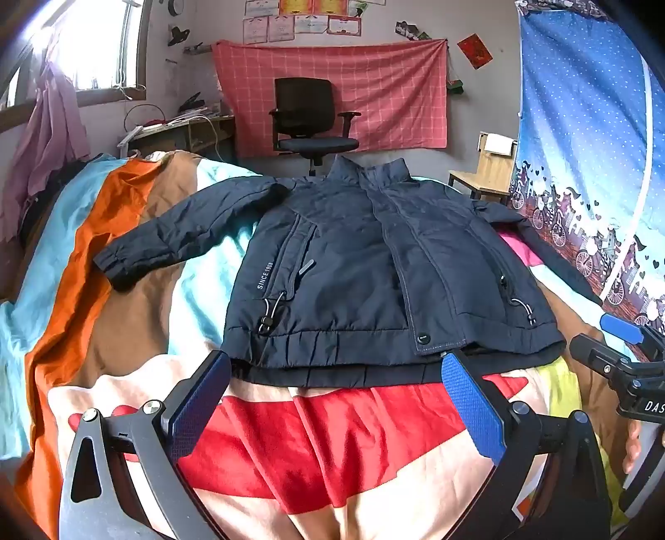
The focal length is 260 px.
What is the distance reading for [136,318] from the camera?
0.936 feet

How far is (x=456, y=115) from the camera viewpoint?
5.819 ft

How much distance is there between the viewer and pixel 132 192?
1.673 feet

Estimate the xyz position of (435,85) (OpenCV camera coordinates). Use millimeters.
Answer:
(879, -1670, 1608)

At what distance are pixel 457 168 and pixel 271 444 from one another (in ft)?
8.38

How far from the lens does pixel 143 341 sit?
25.7cm

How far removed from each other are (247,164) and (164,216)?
1661 millimetres

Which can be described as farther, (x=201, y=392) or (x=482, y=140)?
(x=482, y=140)

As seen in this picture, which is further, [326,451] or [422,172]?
[422,172]

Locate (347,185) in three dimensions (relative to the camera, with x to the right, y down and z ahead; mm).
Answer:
(36, -243, 640)

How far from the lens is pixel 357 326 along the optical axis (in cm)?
27.2

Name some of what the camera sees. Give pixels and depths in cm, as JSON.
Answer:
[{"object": "bedspread", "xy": [124, 324], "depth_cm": 27.7}]

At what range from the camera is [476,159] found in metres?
2.02

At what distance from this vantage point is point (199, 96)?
137.2 centimetres

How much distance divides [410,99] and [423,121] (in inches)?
9.44

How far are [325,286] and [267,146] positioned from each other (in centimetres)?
182.9

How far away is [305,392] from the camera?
0.24 m

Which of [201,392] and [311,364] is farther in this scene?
[311,364]
